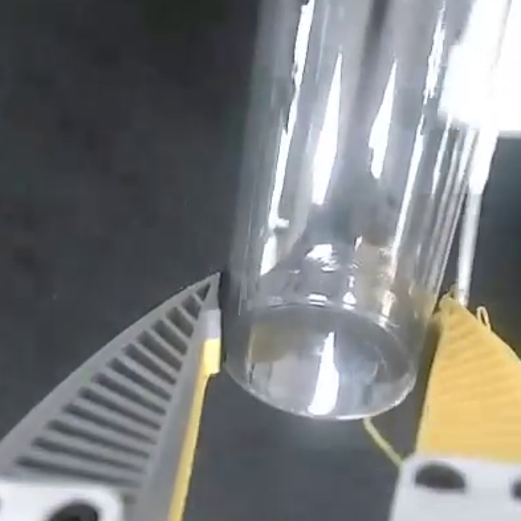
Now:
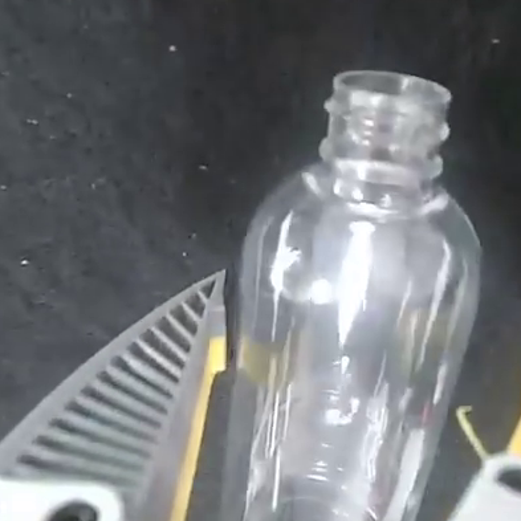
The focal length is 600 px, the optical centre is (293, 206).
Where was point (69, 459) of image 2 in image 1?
on the gripper
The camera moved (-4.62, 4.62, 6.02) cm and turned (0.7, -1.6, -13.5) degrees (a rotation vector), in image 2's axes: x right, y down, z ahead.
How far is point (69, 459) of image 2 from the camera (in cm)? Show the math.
In image 1: it moves with the camera, so can't triangulate
Depth: about 8.1 cm
